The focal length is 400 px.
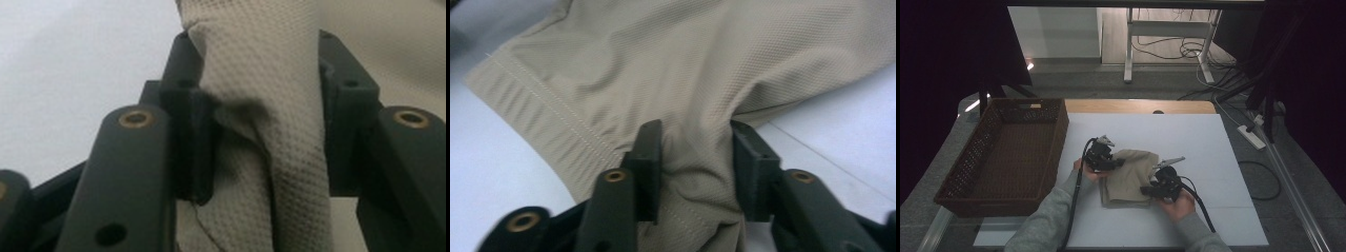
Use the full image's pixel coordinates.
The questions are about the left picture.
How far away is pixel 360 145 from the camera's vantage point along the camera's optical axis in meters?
0.08

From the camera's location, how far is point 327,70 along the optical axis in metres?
0.09

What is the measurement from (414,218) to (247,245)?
0.04 metres

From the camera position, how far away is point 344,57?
3.75 inches

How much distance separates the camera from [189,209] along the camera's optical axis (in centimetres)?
9.1

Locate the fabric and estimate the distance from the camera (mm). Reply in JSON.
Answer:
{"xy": [268, 106], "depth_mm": 78}

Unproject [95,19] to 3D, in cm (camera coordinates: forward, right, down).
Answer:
(14.7, -4.8, -4.0)

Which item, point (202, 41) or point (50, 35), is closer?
point (202, 41)

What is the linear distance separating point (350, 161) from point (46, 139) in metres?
0.09

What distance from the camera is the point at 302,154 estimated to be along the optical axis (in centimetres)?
7.8

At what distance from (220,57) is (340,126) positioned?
0.097 ft

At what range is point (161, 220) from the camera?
0.06m

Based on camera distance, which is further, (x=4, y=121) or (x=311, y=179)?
(x=4, y=121)

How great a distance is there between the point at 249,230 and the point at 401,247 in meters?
0.03

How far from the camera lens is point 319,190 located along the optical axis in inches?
3.22

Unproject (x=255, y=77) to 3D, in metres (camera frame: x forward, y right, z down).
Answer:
(0.079, 0.006, -0.010)

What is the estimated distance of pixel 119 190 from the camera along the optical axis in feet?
0.20
